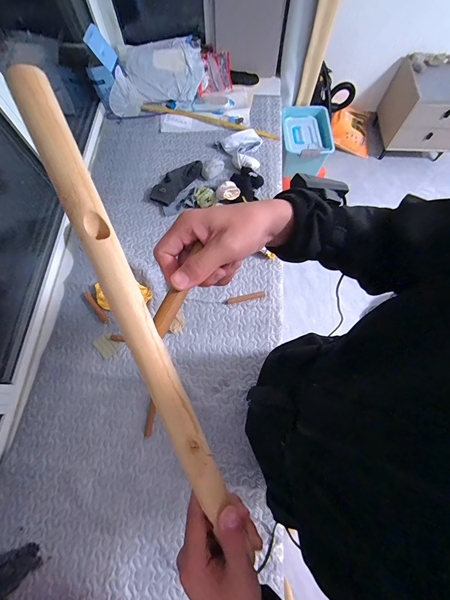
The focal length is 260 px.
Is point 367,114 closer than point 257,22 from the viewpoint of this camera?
No

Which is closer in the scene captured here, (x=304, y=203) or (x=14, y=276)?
(x=304, y=203)

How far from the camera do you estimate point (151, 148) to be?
1.01 m

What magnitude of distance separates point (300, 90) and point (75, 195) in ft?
4.52

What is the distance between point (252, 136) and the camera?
0.98 metres

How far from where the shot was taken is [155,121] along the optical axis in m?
1.04

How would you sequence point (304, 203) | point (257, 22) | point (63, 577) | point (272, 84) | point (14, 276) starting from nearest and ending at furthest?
point (304, 203), point (63, 577), point (14, 276), point (257, 22), point (272, 84)

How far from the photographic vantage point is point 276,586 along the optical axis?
58.2 cm

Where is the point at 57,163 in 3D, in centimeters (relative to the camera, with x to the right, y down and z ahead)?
(-13.1, -10.7, 20.5)

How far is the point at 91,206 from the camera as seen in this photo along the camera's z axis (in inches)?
8.35

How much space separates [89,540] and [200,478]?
62.5 cm

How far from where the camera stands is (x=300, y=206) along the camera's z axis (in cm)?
28.2

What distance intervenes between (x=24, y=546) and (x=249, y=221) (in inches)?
35.05

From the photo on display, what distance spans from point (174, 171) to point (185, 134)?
22.0cm

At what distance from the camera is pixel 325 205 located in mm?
286

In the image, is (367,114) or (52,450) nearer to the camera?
(52,450)

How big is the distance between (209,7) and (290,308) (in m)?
1.28

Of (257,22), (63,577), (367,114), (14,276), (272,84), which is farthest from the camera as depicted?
(367,114)

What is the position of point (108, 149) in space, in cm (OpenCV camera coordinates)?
(-44.9, -58.1, 100.8)

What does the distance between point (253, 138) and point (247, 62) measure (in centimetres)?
39.3

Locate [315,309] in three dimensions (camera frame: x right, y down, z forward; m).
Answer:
(0.499, 0.051, 1.449)

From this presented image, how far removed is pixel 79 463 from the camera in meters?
0.67

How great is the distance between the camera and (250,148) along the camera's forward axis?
98.8cm
